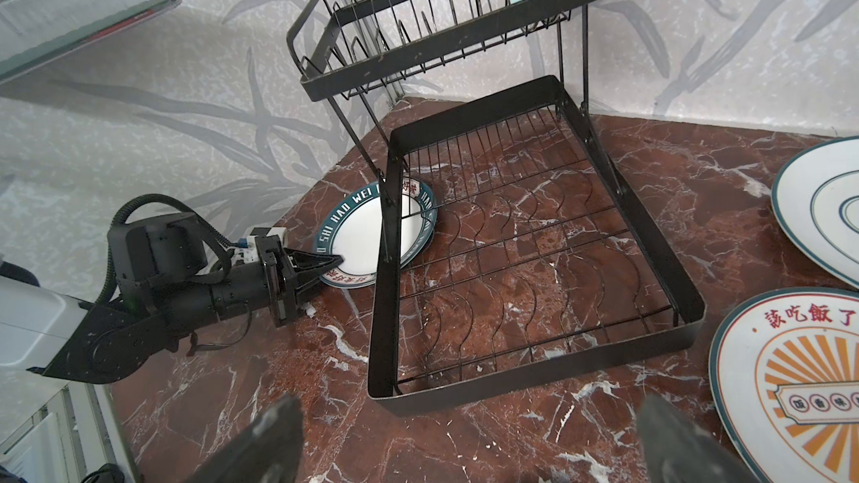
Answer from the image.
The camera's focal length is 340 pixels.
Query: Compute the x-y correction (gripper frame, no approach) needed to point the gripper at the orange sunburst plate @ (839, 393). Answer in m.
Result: 0.280 m to the right, then 0.137 m down
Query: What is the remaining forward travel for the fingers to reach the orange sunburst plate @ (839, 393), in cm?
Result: 11.2 cm
